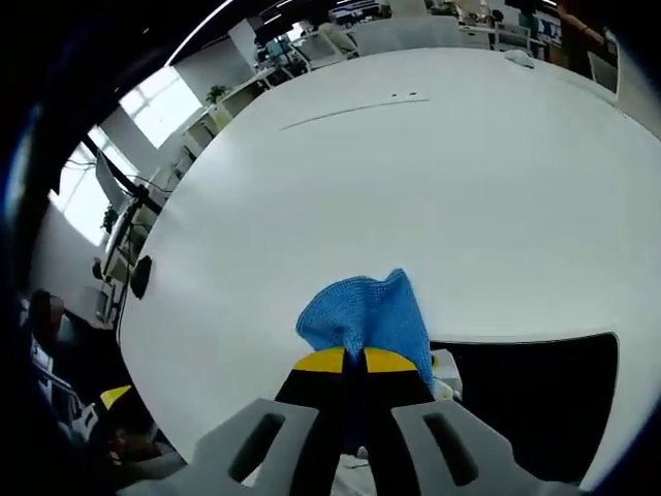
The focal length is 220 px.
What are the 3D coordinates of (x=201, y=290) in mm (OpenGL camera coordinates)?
(-177, -49, -231)

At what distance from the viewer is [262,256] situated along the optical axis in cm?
21.7

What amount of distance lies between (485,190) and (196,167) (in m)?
0.713

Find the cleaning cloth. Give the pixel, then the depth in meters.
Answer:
(367, 315), 0.113 meters

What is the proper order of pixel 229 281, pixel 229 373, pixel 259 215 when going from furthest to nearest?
pixel 259 215 > pixel 229 281 > pixel 229 373

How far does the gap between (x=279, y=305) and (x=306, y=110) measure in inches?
16.47

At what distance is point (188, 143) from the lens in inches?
118.97

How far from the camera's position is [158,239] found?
39.3cm

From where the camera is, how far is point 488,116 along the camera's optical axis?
21.4 cm

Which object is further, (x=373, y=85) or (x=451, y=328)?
(x=373, y=85)

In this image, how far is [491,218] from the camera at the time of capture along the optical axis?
0.152 metres

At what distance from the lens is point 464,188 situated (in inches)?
6.87

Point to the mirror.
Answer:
(537, 398)

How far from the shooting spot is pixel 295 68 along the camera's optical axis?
8.557 feet

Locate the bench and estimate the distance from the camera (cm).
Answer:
(413, 186), 19.5 cm

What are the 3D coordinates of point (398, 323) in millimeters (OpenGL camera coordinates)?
(31, -40, -113)

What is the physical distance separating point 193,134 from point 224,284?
4.393m

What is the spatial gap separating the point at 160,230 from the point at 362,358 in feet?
1.907

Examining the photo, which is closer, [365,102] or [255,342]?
[255,342]

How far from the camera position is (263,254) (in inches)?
8.60
